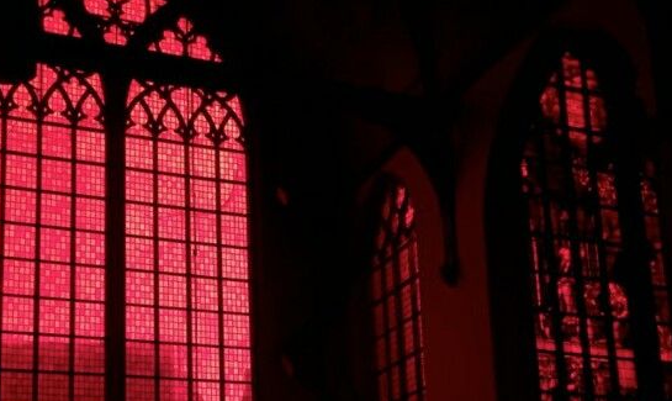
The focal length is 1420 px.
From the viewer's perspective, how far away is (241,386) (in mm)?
12884

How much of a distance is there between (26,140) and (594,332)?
5267 millimetres

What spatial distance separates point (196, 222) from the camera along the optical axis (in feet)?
43.3

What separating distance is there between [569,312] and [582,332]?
0.63 feet

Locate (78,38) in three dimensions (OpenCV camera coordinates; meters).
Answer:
(-1.96, -1.23, 10.75)

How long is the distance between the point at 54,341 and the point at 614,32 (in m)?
5.37

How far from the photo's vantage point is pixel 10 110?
41.7 ft

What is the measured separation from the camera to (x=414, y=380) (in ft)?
40.5

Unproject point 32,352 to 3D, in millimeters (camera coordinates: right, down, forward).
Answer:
(-2582, 1291, 12060)

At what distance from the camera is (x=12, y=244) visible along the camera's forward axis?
12.3 meters

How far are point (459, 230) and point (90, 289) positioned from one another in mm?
3319

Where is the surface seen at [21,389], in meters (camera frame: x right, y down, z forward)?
(-2.65, 1.59, 11.93)

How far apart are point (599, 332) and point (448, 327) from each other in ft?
4.06

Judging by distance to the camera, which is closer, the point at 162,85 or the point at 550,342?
the point at 550,342

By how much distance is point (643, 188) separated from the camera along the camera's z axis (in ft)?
40.1

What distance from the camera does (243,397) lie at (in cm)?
1287

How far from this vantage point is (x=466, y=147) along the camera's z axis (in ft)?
38.4

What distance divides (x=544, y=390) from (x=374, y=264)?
8.66 feet

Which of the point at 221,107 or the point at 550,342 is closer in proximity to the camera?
the point at 550,342

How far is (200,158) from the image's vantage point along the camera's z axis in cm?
1344
